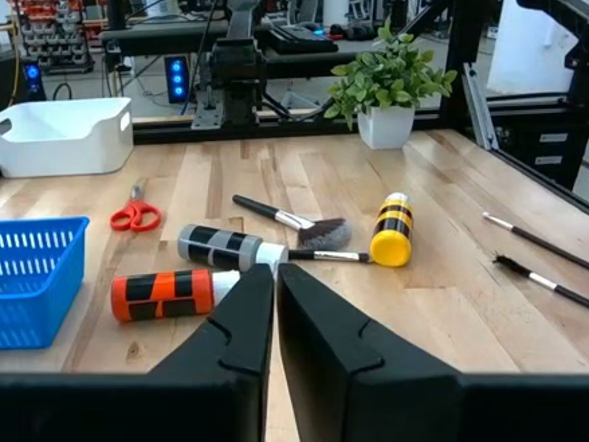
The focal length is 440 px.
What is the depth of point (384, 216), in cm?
40.7
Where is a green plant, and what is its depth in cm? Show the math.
Location: (391, 78)
Opposite edges: (347, 120), (426, 50)
Size in pixels = √((426 − 347)² + (120 − 50)²) = 106 px
Real size ≈ 14.9 cm
Distance from the camera = focal length × real size / size in pixels = 440 × 14.9 / 106 = 61.8 cm
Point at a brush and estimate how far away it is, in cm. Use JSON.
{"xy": [322, 234], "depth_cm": 41.7}
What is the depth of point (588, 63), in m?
0.694
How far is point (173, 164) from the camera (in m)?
0.650
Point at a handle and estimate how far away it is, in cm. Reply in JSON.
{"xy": [254, 206], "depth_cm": 49.6}
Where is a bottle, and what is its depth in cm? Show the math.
Location: (391, 235)
Opposite edges: (375, 229), (409, 229)
Size in pixels = 409 − 375 = 34 px
Real size ≈ 3.1 cm
Distance from the camera = focal length × real size / size in pixels = 440 × 3.1 / 34 = 40.1 cm
